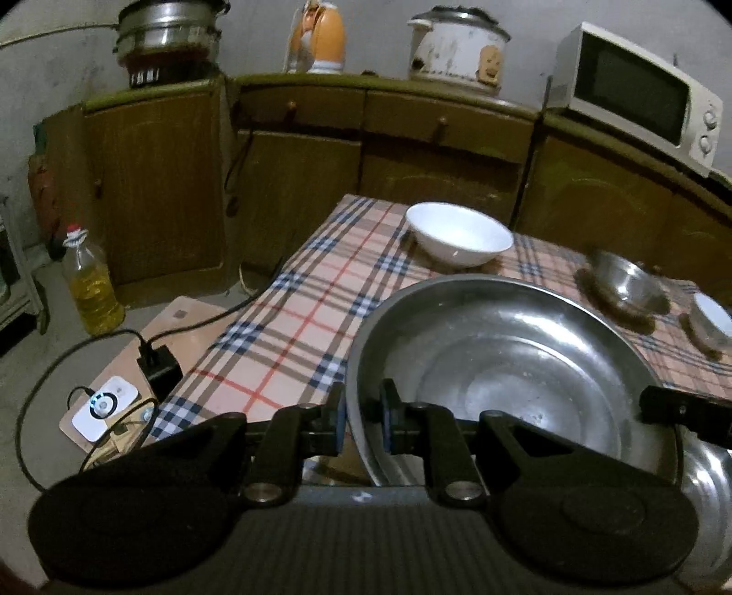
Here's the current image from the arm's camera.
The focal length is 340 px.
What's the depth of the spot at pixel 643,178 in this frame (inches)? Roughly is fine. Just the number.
21
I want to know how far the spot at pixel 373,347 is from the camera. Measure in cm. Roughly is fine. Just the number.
18
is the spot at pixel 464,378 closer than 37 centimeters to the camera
yes
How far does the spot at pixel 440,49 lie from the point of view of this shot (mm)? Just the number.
660
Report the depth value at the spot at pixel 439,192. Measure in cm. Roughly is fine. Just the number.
75
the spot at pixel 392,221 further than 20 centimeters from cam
yes
